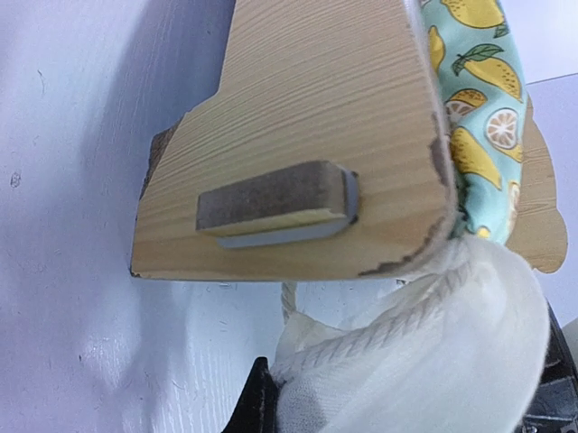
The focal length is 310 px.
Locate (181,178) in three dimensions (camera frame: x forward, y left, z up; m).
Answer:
(0.100, 0.033, 0.011)

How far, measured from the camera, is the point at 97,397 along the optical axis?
0.09m

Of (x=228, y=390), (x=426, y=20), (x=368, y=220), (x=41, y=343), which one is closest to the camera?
(x=368, y=220)

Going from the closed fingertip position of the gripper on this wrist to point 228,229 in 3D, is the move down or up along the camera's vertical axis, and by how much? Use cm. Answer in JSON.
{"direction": "up", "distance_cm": 4.9}

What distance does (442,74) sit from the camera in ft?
0.30

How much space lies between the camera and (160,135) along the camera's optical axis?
0.409 ft

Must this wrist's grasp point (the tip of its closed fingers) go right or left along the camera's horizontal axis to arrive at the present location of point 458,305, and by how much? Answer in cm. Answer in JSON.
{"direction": "right", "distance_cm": 3.8}

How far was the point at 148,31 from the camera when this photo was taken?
12.9 centimetres

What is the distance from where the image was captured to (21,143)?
0.08 m

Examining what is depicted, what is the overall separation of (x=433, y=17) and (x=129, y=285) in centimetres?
16.0

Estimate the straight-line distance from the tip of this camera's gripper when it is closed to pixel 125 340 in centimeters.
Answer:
6.0

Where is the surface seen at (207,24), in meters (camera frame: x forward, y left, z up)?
(0.163, 0.046, 0.116)

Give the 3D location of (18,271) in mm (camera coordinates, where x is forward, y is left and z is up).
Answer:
(74, 86, -20)

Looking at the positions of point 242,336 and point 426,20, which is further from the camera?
point 242,336

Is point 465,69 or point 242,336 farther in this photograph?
point 242,336

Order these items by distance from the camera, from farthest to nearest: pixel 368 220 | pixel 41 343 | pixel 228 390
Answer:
pixel 228 390
pixel 41 343
pixel 368 220

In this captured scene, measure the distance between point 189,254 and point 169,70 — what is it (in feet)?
0.34

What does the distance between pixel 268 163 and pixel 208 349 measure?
0.10m

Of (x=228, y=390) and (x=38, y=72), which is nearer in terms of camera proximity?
(x=38, y=72)

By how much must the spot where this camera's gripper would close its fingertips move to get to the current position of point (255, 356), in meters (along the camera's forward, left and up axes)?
(0.062, 0.013, -0.026)

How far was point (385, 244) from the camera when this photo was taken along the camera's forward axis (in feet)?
0.17

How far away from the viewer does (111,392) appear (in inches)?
3.57

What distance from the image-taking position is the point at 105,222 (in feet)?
0.34

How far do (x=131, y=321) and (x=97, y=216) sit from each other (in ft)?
0.14

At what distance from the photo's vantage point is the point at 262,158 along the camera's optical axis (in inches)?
3.05

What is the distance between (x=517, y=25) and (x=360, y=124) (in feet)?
2.33

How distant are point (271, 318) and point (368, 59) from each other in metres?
0.15
